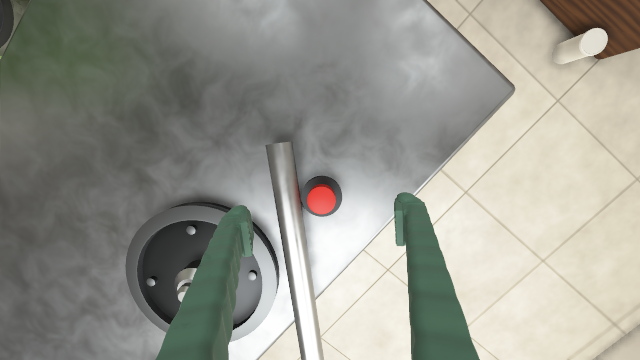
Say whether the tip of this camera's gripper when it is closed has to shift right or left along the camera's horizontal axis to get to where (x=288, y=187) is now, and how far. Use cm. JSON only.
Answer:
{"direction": "left", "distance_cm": 5.3}

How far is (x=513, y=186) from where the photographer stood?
1177 millimetres

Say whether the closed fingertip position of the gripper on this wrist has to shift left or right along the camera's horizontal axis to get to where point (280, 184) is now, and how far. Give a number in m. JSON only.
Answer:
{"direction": "left", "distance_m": 0.065}

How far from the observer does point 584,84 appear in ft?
3.540

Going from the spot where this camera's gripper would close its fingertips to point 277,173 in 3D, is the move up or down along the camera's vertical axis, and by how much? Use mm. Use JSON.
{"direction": "up", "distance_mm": 49}

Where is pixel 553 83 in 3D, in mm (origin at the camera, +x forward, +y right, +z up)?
(1083, 1122, 464)

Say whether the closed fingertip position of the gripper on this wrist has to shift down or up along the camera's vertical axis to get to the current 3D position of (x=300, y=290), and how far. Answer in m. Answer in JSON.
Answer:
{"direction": "down", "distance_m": 0.151}

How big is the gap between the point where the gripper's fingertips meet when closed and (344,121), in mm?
203

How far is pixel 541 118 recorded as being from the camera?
1113 mm

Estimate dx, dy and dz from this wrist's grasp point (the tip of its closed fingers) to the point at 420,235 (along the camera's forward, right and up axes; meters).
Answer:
(-0.090, 0.060, 0.004)

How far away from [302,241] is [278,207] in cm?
7.1

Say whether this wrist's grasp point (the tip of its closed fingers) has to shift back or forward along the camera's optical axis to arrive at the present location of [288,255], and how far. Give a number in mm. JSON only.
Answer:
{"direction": "forward", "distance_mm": 148}

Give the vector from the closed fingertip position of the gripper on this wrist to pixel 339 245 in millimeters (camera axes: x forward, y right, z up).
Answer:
(185, 33, -82)

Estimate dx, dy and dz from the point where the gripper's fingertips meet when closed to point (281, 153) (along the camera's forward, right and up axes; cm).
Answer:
(11.6, -6.2, 7.9)

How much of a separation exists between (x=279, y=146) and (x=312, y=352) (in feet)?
1.222

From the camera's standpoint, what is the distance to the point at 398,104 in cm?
36.8

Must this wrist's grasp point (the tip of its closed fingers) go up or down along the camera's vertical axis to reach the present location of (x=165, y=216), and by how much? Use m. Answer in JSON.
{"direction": "down", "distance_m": 0.025}

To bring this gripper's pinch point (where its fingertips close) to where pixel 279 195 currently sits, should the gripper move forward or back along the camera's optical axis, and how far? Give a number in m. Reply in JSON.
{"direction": "forward", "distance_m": 0.129}

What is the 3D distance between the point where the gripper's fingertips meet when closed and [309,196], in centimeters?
13.3

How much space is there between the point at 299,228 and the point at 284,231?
0.025m
